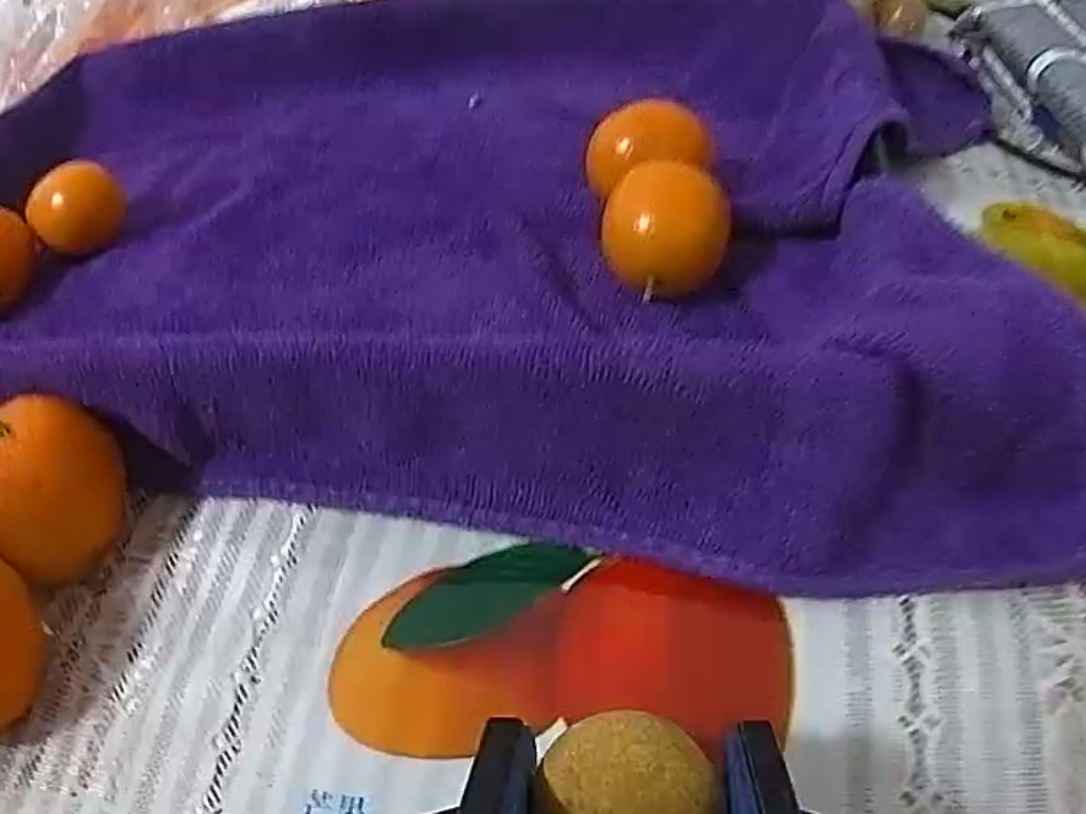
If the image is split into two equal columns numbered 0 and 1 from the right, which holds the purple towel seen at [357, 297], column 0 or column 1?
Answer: column 1
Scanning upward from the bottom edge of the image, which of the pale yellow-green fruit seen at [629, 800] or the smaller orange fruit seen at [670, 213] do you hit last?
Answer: the smaller orange fruit
